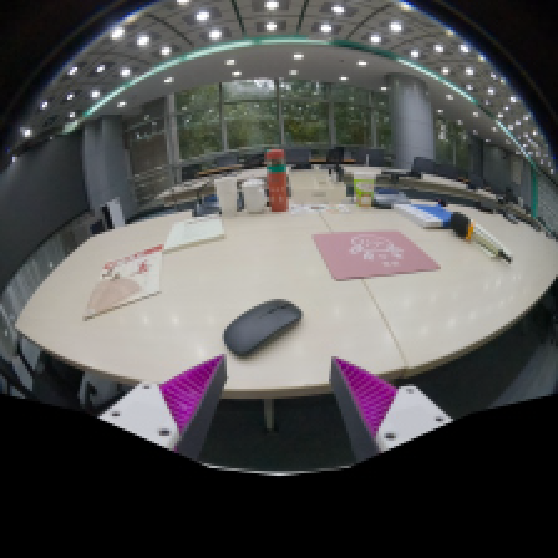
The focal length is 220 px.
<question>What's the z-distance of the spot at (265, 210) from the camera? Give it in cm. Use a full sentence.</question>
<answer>The distance between the lens and the spot at (265, 210) is 77.6 centimetres.</answer>
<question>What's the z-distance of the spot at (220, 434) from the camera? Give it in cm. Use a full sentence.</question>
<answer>The distance between the lens and the spot at (220, 434) is 80.6 centimetres.</answer>
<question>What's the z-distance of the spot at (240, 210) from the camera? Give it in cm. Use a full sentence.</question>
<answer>The distance between the lens and the spot at (240, 210) is 80.3 centimetres.</answer>
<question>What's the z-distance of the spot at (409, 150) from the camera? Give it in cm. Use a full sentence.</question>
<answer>The distance between the lens and the spot at (409, 150) is 307.4 centimetres.</answer>
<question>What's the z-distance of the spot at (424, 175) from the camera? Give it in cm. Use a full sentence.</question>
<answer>The distance between the lens and the spot at (424, 175) is 215.2 centimetres.</answer>
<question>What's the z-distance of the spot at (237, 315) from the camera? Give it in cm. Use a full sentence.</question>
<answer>The distance between the lens and the spot at (237, 315) is 32.0 centimetres.</answer>
